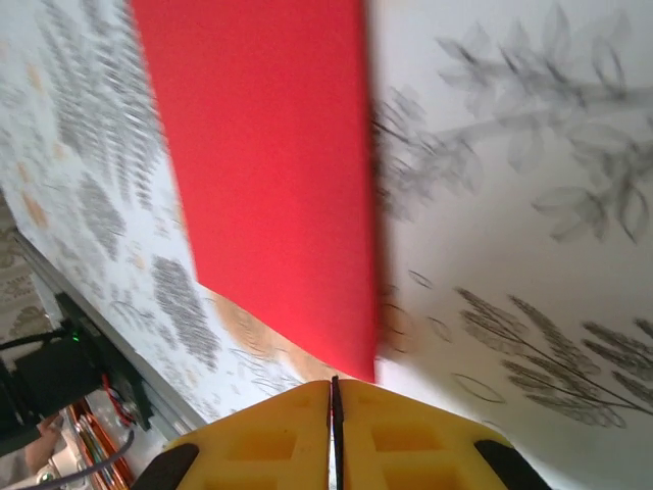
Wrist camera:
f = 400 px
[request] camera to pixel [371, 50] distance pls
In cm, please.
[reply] Approx. 7.3 centimetres
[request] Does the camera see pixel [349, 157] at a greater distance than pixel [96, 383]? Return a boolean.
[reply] False
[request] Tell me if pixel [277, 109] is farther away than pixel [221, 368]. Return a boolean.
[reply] False
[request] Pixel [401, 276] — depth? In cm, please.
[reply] Approx. 8.9 centimetres
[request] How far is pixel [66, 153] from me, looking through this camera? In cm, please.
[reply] Approx. 23.5 centimetres
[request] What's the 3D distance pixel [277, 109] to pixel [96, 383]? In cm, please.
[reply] Approx. 39.5 centimetres
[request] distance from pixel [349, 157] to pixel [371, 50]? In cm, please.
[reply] Approx. 2.1 centimetres
